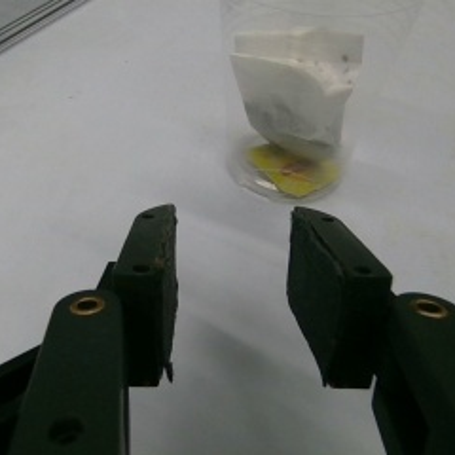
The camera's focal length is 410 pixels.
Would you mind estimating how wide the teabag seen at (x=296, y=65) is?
0.038 metres
